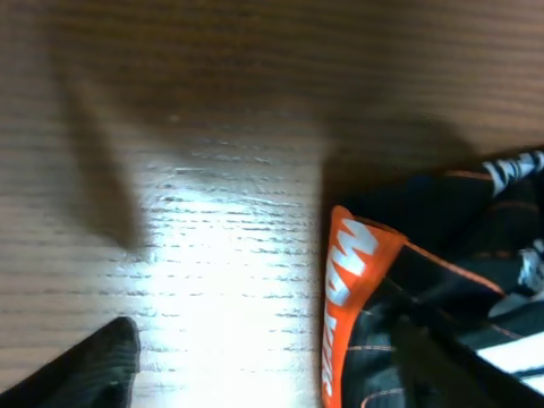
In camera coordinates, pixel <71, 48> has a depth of 9 centimetres.
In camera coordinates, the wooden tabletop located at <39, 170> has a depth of 10 centimetres.
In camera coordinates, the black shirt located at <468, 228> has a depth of 10 centimetres.
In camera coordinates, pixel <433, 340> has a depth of 8 centimetres.
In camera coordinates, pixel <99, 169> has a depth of 10 centimetres.
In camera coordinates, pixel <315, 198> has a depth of 11 centimetres.
